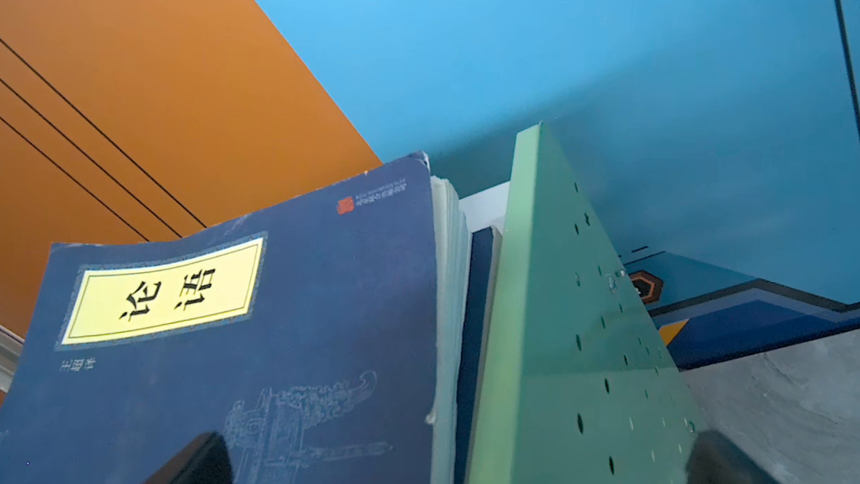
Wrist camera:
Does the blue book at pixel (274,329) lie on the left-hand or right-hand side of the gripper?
left
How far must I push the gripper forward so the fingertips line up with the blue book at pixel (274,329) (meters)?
0.07m
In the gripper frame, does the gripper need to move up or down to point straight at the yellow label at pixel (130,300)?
down
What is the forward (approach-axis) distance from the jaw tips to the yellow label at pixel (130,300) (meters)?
0.11m
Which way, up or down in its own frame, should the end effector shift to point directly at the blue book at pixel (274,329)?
down
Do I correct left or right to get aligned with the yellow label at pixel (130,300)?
left
